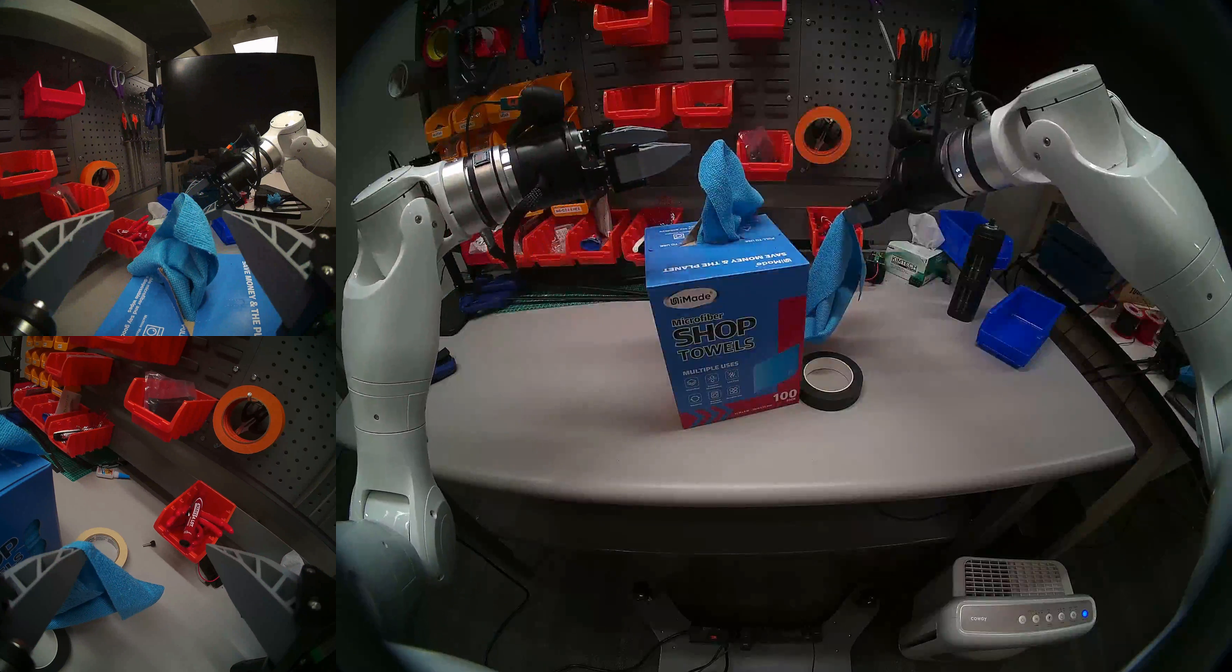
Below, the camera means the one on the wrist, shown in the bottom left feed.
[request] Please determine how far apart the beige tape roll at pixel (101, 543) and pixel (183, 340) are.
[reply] around 47 cm
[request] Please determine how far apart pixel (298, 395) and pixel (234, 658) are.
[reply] around 51 cm
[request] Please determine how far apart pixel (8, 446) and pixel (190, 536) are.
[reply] around 27 cm
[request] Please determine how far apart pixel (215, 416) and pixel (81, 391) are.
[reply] around 49 cm
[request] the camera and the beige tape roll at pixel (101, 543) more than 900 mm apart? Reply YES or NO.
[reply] NO
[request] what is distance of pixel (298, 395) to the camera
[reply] around 25 cm
